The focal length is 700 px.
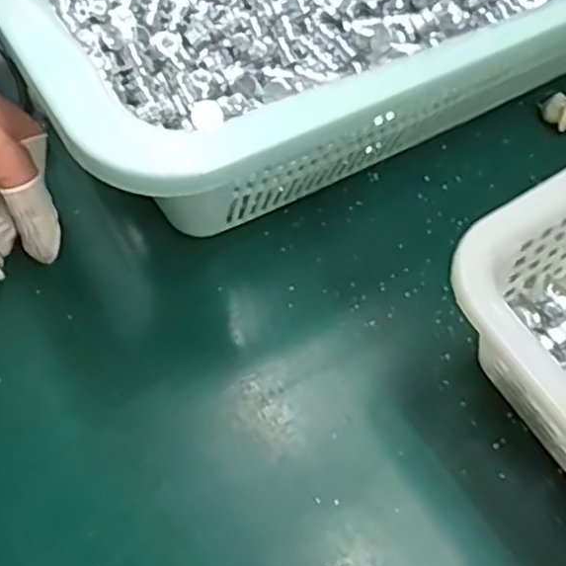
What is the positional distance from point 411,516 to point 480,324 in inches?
3.78

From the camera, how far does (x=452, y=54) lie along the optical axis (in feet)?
0.823

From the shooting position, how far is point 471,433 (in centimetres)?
31.4

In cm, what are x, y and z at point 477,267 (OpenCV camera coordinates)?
(6.8, -0.6, 25.0)

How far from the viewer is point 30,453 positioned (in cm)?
29.5

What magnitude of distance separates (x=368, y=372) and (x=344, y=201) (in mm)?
91

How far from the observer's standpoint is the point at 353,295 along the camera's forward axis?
1.104 ft

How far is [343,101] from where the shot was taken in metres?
0.236

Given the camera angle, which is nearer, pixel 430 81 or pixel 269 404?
pixel 430 81

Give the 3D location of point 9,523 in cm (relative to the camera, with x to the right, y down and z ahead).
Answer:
(-11.0, 9.6, 28.2)

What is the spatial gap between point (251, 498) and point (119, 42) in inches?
8.52

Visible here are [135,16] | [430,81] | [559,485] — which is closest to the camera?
[430,81]

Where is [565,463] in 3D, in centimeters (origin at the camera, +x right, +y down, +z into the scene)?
(11.2, 7.2, 28.9)

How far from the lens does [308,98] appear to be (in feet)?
0.773

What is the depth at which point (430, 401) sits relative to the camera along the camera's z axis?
1.042 ft

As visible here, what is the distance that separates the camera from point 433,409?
0.316m

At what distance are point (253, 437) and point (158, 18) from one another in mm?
218

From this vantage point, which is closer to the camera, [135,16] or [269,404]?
[269,404]

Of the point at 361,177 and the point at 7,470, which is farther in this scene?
the point at 361,177

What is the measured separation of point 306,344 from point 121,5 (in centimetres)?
19.4

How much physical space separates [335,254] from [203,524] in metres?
0.138

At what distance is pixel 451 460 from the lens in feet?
1.007

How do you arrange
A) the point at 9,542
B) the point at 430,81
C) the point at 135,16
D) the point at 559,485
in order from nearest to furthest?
the point at 430,81 → the point at 9,542 → the point at 559,485 → the point at 135,16
